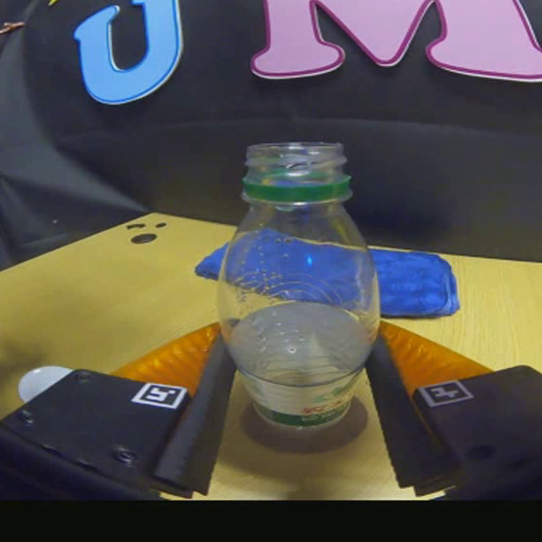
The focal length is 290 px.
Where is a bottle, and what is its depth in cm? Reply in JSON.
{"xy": [298, 275], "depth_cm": 9.7}
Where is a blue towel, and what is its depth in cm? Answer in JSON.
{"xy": [417, 287], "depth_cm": 32.8}
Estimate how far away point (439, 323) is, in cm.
29.0
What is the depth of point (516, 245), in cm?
39.7
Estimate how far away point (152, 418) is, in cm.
5.5
